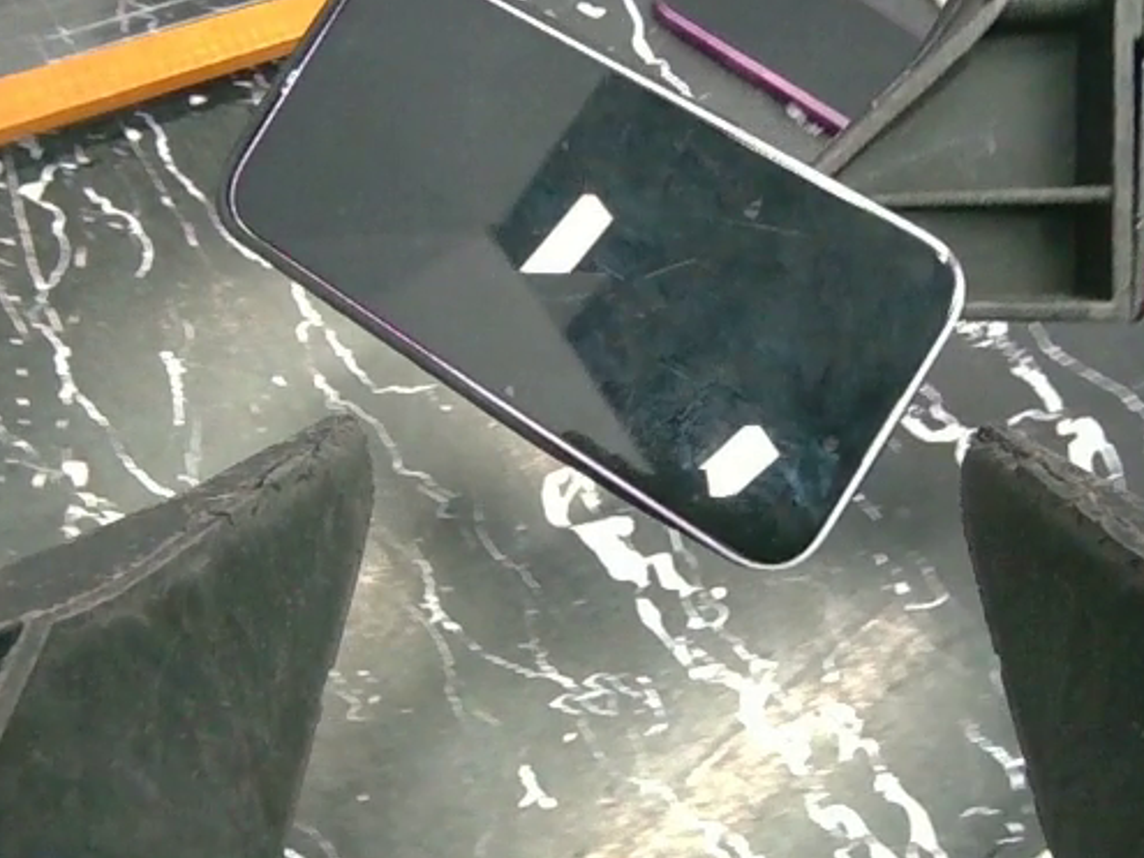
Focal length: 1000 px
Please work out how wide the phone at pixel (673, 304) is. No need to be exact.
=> 71mm
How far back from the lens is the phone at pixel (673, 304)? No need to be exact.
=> I'd estimate 192mm.
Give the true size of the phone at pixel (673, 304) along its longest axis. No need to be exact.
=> Roughly 146mm.
